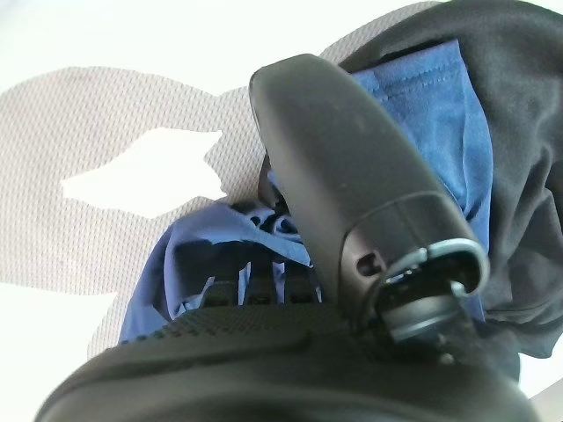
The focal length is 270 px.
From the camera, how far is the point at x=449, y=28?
13.6 cm
